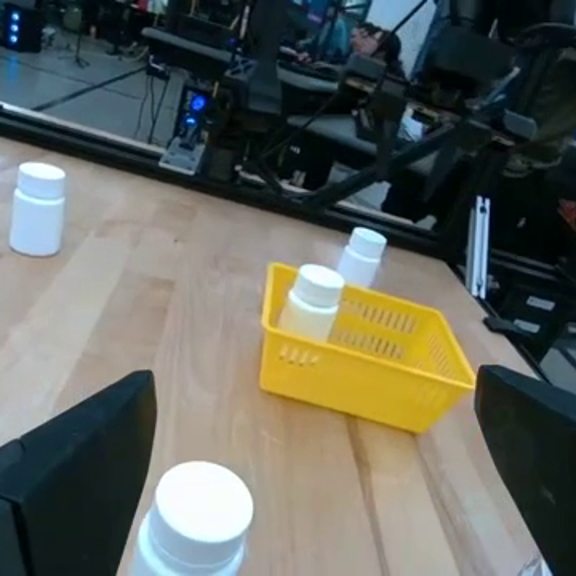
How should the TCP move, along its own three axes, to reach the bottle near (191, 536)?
Left: 0.034 metres / down: 0.077 metres / forward: 0.035 metres
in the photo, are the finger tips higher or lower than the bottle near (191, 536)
Higher
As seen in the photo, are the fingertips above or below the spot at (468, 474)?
Above
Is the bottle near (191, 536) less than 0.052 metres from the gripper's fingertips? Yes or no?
No
